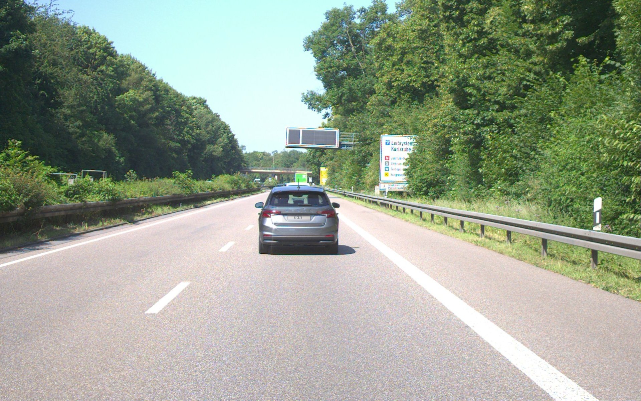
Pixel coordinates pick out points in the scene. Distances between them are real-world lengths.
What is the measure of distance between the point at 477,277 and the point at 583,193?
9713 mm

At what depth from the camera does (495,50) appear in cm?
4753

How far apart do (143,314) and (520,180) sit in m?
30.7

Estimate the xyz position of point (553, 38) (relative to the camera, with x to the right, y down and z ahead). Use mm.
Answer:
(9427, -6277, 45798)

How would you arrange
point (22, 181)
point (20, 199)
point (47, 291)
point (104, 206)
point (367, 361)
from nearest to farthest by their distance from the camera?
point (367, 361) → point (47, 291) → point (20, 199) → point (22, 181) → point (104, 206)

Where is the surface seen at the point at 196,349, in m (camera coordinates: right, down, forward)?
(-1.13, 1.41, 10.63)

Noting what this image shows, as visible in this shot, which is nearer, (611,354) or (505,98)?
(611,354)

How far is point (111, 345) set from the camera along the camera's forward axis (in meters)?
10.9

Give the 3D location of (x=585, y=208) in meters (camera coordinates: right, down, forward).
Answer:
(6.04, 0.27, 25.85)

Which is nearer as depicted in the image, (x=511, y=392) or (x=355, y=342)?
(x=511, y=392)

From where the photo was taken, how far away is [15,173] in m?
28.3

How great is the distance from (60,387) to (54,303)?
237 inches

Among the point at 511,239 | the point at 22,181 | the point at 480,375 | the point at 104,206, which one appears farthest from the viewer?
the point at 104,206

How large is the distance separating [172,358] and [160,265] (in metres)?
11.2

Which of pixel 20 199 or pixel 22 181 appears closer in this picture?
pixel 20 199

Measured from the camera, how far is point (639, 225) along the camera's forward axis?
2394 cm

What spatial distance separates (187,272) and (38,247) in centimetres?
782

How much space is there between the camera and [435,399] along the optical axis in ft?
26.9

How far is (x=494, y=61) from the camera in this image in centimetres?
4516

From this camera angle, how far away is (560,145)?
36.1 metres

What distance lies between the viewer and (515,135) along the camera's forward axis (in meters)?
43.2

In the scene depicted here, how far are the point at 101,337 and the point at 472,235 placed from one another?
22819 mm

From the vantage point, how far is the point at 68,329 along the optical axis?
12022 mm
